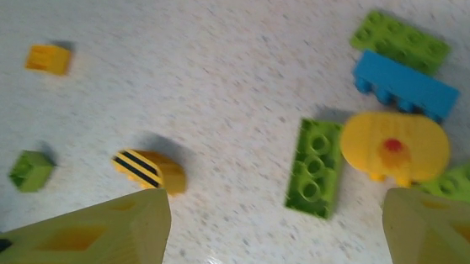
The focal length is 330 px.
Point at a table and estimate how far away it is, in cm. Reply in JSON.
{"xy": [210, 29], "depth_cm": 31.9}
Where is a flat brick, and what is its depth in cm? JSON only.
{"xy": [404, 84], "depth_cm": 20.5}
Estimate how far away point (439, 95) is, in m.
0.196
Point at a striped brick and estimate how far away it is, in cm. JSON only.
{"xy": [145, 169], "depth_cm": 26.7}
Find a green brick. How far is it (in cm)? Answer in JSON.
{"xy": [313, 166], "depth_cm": 22.6}
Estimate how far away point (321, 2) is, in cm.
27.9
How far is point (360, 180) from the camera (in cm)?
23.0
